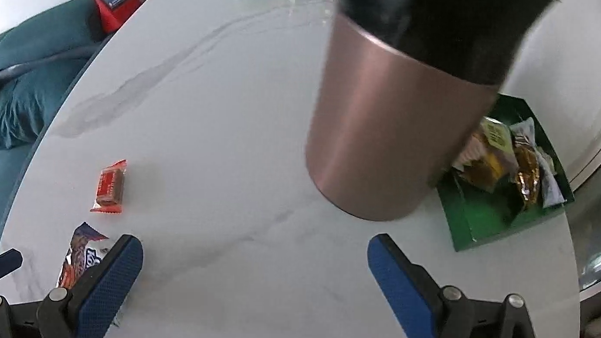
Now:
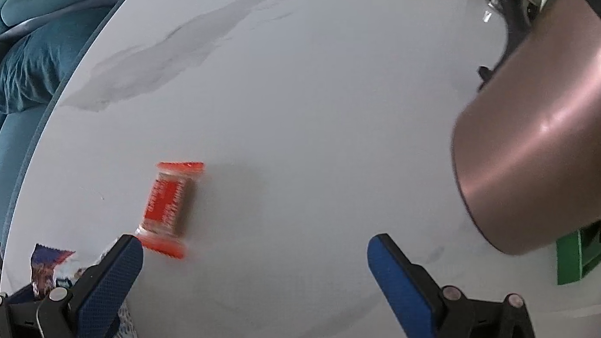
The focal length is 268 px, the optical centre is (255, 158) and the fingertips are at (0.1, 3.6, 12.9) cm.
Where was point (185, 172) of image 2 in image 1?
[116, 166]
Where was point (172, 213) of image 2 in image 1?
[112, 188]
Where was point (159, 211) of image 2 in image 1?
[104, 189]
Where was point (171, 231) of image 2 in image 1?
[112, 198]
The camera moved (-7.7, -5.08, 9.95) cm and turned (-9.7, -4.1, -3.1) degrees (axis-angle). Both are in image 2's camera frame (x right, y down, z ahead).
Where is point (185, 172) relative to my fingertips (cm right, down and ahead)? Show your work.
In image 1: (116, 166)
Lens distortion: large, but it mostly cancels out here
Without the rotation = (116, 166) rotated by (9.7, 4.1, 3.1) degrees = (139, 114)
Disparity in y = 114 - 172 = -58 px
Pixels from centre = 114 - 158 = -44 px
Depth = (focal length * move down - pixels from centre * move ahead) / disparity = (268 * (-5.08) - (-44) * 9.95) / (-58) = (-1361.44 - (-437.8)) / (-58) = -923.64 / (-58) = 15.9 cm
Right of the camera = (x - centre x) * depth / focal length = (185 - 255) * 15.9 / 268 = -4.2 cm
Down from the camera = (y - centre y) * depth / focal length = (172 - 158) * 15.9 / 268 = 0.8 cm
Offset = (right, down, depth) - fingertips = (-4.2, 0.8, 15.9) - (0.1, 3.6, 12.9) = (-4.3, -2.8, 3.0) cm
Would closing now pinch that exact spot? no
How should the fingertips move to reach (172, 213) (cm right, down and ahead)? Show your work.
In image 1: (112, 188)
Lens distortion: large, but it mostly cancels out here
Without the rotation = (112, 188) rotated by (9.7, 4.1, 3.1) degrees = (136, 135)
Disparity in y = 135 - 213 = -78 px
Pixels from centre = 135 - 158 = -23 px
Depth = (focal length * move down - pixels from centre * move ahead) / disparity = (268 * (-5.08) - (-23) * 9.95) / (-78) = (-1361.44 - (-228.85)) / (-78) = -1132.59 / (-78) = 14.5 cm
Right of the camera: about -4.7 cm
Down from the camera: about 3.1 cm
Offset = (right, down, depth) - fingertips = (-4.7, 3.1, 14.5) - (0.1, 3.6, 12.9) = (-4.8, -0.5, 1.6) cm
Would closing now pinch that exact spot? no
